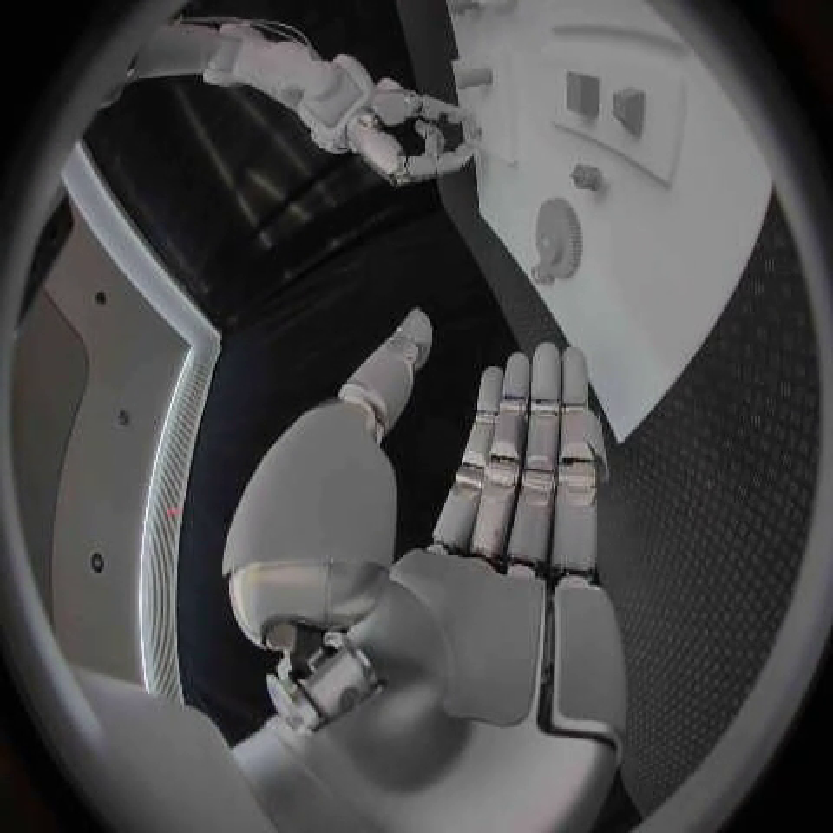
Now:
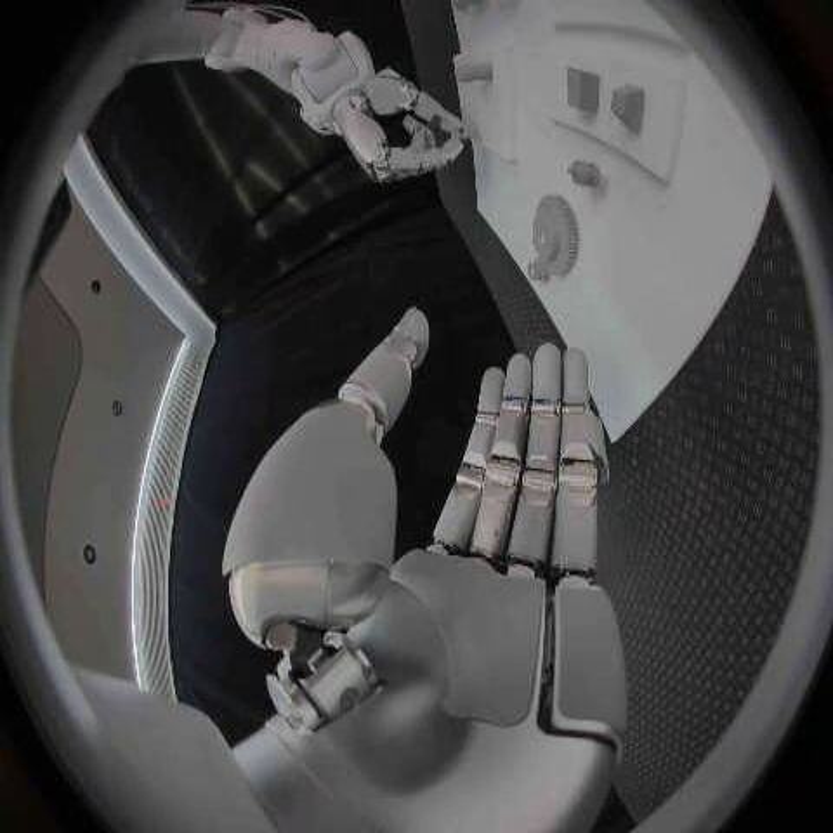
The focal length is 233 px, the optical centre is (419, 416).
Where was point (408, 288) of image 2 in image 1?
[411, 293]
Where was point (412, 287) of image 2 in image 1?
[415, 291]
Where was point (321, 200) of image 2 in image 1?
[324, 208]
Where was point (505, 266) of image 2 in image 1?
[509, 269]
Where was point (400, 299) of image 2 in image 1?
[403, 303]
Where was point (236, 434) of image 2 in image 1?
[243, 442]
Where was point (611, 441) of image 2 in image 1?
[618, 441]
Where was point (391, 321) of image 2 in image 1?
[393, 323]
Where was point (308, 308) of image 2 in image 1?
[312, 315]
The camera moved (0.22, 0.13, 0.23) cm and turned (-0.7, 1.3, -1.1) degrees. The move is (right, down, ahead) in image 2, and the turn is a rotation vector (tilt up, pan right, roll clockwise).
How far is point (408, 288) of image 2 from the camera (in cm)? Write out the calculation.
In image 1: (411, 293)
Lens distortion: too large to triangulate
Depth ~ 101.3 cm
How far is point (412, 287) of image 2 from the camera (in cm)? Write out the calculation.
In image 1: (415, 291)
Lens distortion: too large to triangulate
Depth ~ 101.3 cm
